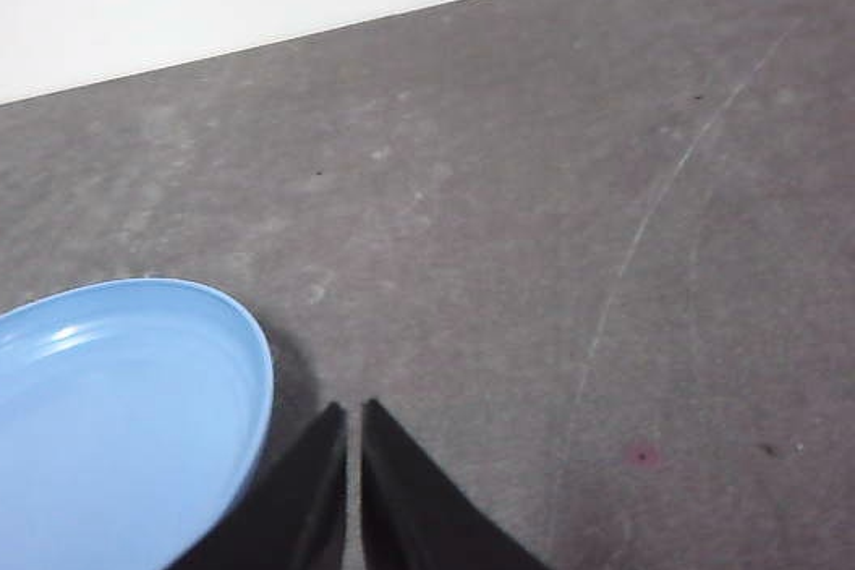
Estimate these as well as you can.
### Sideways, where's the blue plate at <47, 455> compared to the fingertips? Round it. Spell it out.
Thirteen centimetres to the left.

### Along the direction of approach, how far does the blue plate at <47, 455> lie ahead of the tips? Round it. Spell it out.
Fifteen centimetres.

